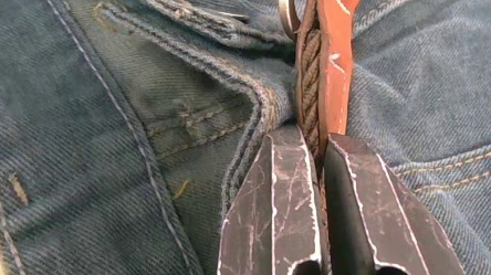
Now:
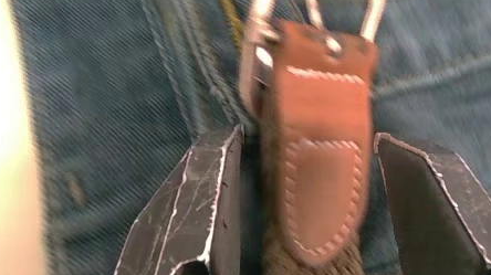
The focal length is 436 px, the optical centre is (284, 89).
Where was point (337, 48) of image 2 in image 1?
moved
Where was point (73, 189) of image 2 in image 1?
[16, 188]
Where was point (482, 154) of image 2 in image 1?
[397, 89]
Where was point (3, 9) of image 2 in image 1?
out of view
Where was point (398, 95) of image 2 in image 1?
hidden
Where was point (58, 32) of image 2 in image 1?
out of view
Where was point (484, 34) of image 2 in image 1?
out of view
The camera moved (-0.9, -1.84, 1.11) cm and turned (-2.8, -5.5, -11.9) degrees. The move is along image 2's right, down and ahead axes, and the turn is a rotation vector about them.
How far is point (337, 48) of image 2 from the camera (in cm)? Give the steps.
Match in image 1: it moved, so can't triangulate
Estimated depth ≈ 11.2 cm
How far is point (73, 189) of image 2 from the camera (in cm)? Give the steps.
Match in image 1: (16, 188)
Lens distortion: small
Without the rotation = (16, 188) rotated by (2.8, 5.5, 11.9) degrees = (61, 112)
Parallax in y = 112 − 189 = -77 px
Pixels from centre = 112 − 89 = 23 px
Depth = (focal length × move down − pixels from centre × move ahead) / parallax = (436 × (-1.84) − 23 × 1.11) / (-77) = (-802.24 − 25.53) / (-77) = -827.77 / (-77) = 10.8 cm
